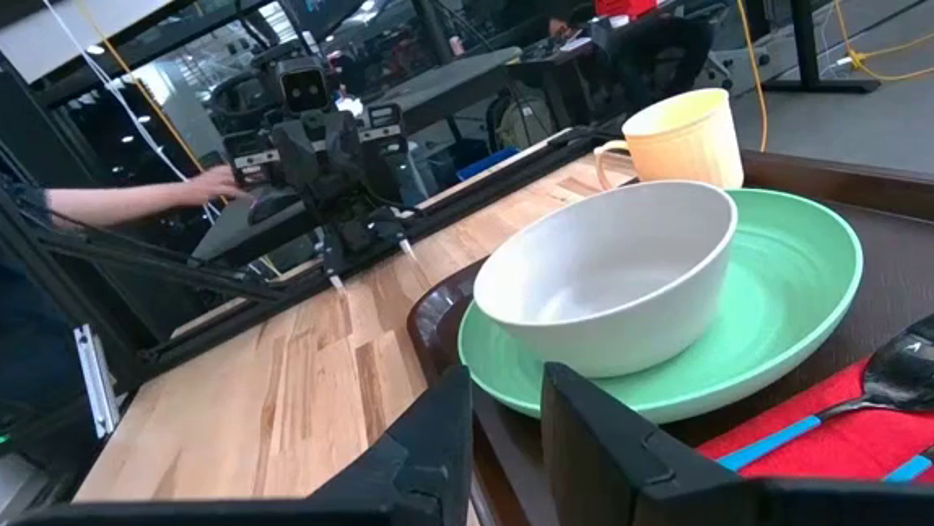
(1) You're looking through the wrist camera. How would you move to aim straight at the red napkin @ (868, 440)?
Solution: 0.173 m right, 0.085 m down
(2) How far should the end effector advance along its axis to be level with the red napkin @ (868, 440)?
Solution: Around 0.097 m
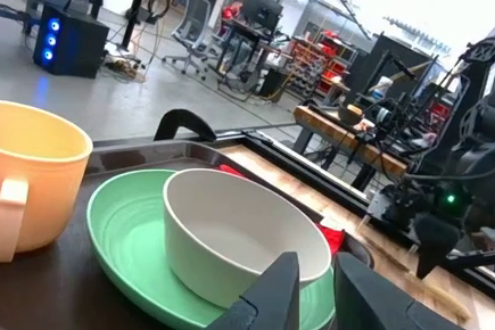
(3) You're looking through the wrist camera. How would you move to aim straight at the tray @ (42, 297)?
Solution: 0.183 m left, 0.092 m down
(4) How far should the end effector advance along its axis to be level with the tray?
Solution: Around 0.124 m
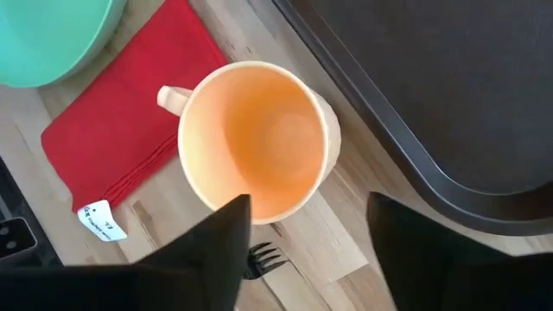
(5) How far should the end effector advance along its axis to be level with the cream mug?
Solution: Around 0.127 m
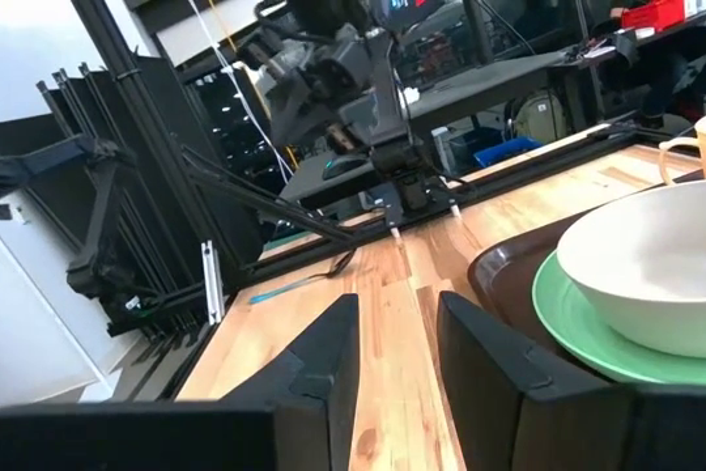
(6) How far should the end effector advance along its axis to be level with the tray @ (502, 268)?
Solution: Around 0.346 m
